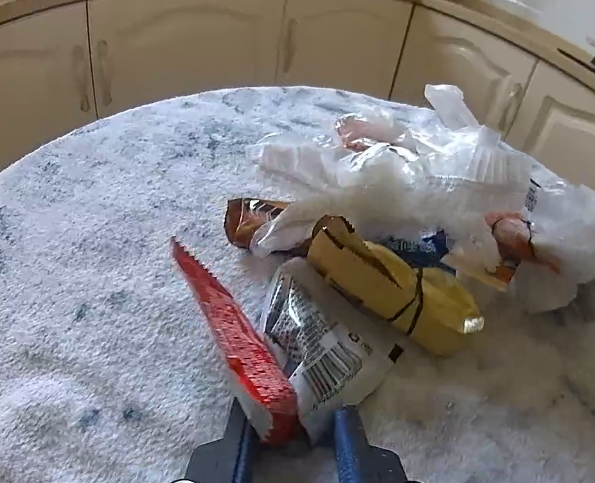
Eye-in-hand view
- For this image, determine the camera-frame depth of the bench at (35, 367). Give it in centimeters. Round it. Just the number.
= 13
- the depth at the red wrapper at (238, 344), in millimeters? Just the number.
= 124
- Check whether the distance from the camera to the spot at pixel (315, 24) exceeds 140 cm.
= nope
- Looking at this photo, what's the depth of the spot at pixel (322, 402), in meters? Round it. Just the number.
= 0.12
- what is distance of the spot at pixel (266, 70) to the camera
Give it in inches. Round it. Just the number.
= 36
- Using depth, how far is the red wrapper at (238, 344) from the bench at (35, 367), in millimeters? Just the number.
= 85
